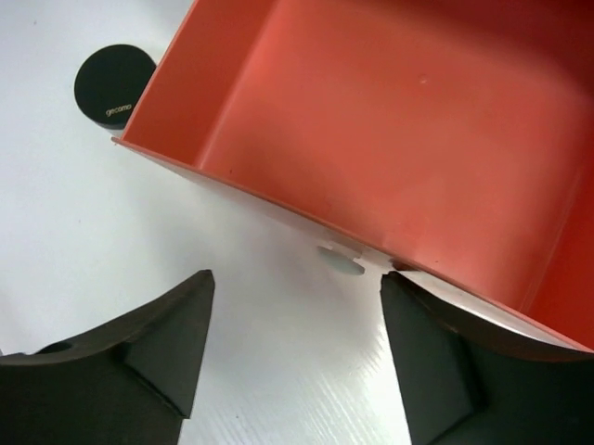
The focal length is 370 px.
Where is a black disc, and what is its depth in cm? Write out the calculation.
Position in the image: (114, 83)
Edge pixels: (90, 118), (129, 45)
Size in the image = sqrt((129 - 90)**2 + (118 - 45)**2) = 83 px
Physical size ~ 6.2 cm
Distance = focal length * physical size / size in the image = 370 * 6.2 / 83 = 27.6 cm
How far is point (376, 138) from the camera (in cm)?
18.9
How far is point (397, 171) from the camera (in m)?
0.186
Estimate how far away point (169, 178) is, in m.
0.266
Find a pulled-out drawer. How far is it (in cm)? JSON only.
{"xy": [399, 139], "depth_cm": 18.8}
